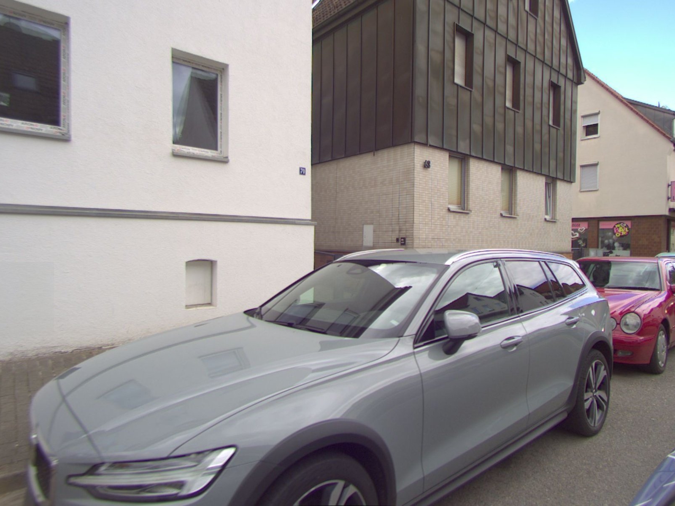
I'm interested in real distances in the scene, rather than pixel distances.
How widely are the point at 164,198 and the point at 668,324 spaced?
22.0 ft

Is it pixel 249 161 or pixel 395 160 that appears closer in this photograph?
pixel 249 161

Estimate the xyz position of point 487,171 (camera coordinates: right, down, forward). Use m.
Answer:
(3.80, -1.97, 10.49)

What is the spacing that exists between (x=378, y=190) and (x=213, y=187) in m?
4.48

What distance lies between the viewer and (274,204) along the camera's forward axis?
21.9ft

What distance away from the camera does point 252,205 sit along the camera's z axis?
6.49 meters

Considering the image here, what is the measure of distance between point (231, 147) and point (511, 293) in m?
4.39

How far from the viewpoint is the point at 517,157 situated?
1132 centimetres

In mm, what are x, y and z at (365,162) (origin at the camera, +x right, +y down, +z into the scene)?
(675, -2081, 9925)

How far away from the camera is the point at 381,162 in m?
9.54

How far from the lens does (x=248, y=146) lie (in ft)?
21.0

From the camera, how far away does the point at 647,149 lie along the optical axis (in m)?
21.7

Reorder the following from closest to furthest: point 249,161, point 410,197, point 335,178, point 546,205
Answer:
point 249,161, point 410,197, point 335,178, point 546,205

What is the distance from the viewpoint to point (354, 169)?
33.7 feet

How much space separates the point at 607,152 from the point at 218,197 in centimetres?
2442

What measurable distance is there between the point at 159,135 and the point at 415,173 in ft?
16.9

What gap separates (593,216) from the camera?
23934 millimetres

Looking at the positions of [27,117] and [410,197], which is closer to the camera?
[27,117]

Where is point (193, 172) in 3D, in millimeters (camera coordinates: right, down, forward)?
(-2017, -1076, 5870)

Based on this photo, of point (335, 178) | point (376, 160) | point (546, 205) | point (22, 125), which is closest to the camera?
point (22, 125)

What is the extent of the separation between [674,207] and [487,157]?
17.4 m

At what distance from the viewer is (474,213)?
10.2 metres

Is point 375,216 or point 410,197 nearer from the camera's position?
point 410,197
